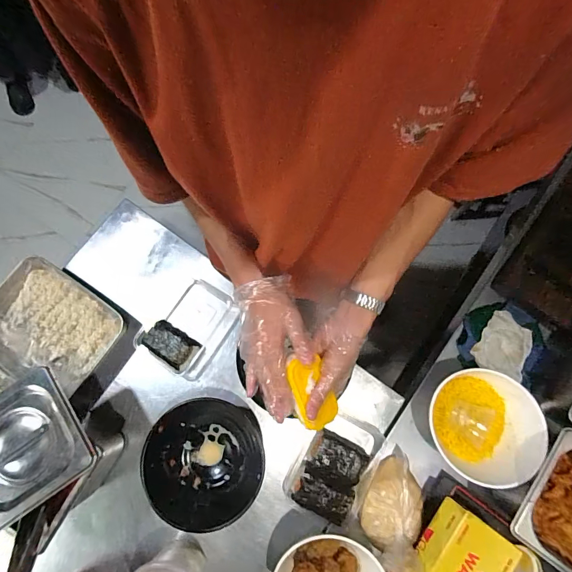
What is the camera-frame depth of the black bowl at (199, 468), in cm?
60.7
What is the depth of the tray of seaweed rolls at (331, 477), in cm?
61.9
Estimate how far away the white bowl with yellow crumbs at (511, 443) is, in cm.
59.3
